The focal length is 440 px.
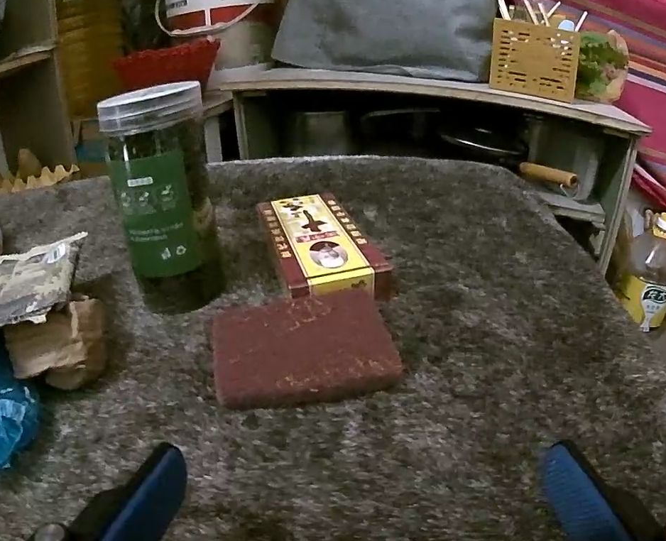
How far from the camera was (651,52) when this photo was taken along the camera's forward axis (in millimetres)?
797

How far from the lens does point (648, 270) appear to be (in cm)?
84.5

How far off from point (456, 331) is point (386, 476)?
0.309 ft

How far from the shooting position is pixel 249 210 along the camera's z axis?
0.364m

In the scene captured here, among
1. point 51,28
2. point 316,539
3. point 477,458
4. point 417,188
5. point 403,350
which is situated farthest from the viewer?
point 51,28

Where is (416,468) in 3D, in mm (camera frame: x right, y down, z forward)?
(31, 75, 152)

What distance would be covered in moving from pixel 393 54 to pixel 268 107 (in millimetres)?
277

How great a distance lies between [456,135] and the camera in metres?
0.759

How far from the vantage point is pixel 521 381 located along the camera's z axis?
0.611ft

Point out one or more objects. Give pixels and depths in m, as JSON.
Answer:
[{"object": "upright green jar", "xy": [165, 198], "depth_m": 0.217}, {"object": "yellow-red box", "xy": [321, 248], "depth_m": 0.263}, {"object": "low cabinet", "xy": [432, 113], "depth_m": 0.838}]

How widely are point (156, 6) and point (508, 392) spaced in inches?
45.36

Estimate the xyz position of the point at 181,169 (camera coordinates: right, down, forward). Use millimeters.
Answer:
(-79, -54, 216)

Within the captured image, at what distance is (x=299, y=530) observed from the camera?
13.2 cm

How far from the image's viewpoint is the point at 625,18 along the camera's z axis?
0.771 m

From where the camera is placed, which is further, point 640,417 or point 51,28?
point 51,28

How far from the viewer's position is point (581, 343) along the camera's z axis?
8.01 inches

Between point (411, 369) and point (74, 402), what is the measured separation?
172 mm

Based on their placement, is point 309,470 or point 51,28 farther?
point 51,28
